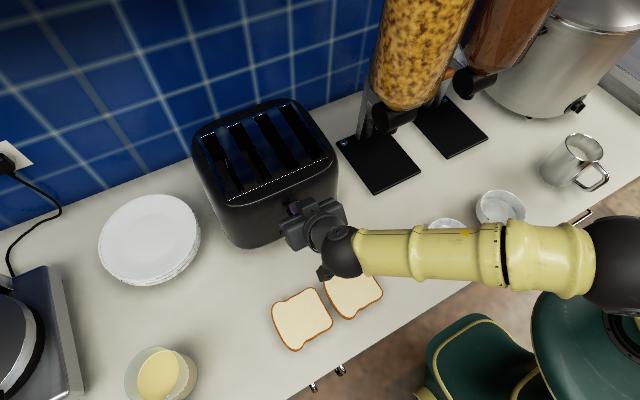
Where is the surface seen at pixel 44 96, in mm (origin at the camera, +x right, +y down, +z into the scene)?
(-511, -192, 638)

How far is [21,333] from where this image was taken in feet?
1.969

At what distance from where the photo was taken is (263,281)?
0.786 metres

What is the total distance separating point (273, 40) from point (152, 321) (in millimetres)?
677

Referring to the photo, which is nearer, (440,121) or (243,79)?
(243,79)

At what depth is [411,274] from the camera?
1.389ft

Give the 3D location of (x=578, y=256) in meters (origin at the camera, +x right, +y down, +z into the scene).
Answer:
(0.250, 0.055, 0.333)

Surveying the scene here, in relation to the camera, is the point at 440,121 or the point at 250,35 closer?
the point at 250,35

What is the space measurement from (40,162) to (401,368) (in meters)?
1.472

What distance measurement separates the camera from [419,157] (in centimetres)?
97.7

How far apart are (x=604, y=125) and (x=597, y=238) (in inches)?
38.41

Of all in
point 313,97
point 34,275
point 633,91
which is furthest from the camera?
point 633,91

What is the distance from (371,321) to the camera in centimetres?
75.0

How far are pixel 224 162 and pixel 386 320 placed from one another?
1.712ft

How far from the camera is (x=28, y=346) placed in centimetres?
60.2

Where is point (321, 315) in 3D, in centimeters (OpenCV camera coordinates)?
(0.3, 24.8, 74.0)

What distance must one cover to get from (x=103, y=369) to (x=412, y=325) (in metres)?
1.275

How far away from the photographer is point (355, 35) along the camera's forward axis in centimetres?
90.7

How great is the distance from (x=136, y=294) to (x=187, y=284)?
0.110 m

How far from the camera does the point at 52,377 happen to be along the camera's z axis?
0.617 metres

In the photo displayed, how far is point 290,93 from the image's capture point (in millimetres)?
953

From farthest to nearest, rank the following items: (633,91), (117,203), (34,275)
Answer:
(633,91) → (117,203) → (34,275)
